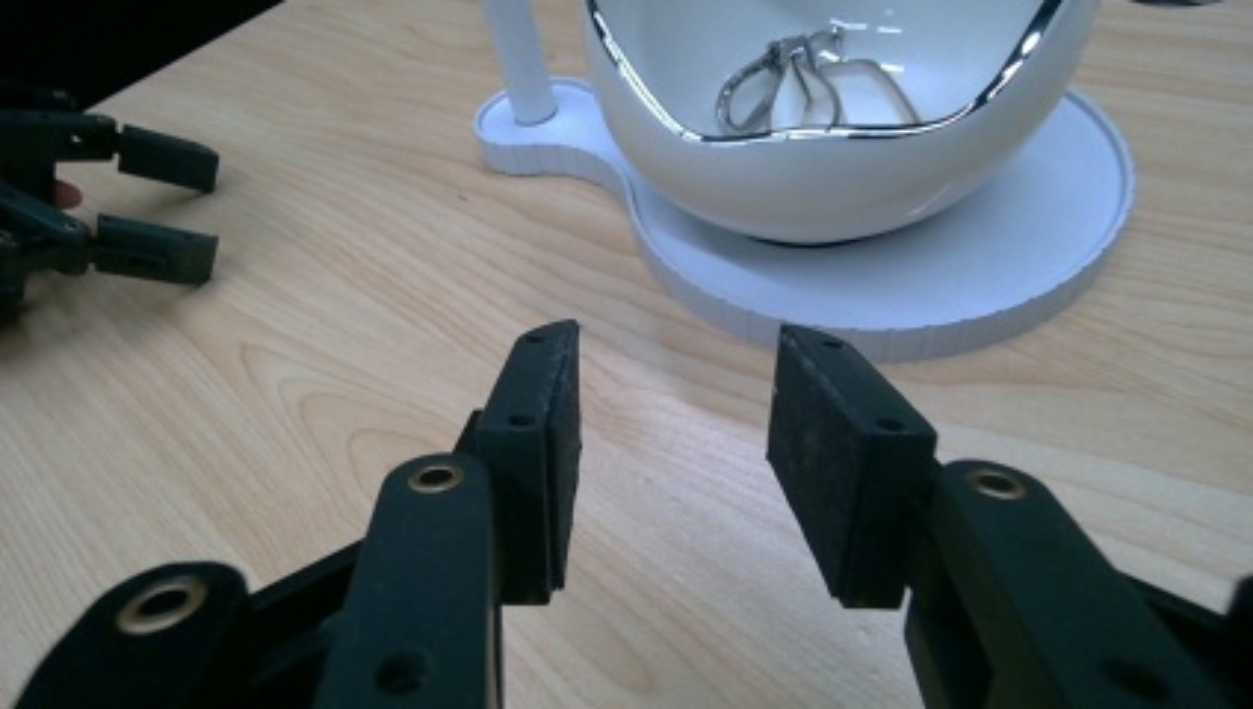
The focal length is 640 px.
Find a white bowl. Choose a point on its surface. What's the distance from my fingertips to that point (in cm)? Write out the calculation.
Where the fingertips would meet: at (675, 403), depth ≈ 11.2 cm
White bowl: at (823, 184), depth ≈ 15.8 cm
Forward = object depth - fingertip depth = 15.8 - 11.2 = 4.6 cm
Right of the fingertips ≈ 4.0 cm
Down from the fingertips ≈ -5.1 cm
Total distance = √(forward² + right² + down²) = √(4.6² + 4.0² + (-5.1)²) = 7.9 cm
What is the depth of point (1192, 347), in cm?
17.7
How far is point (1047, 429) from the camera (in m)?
0.169
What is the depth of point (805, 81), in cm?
20.8
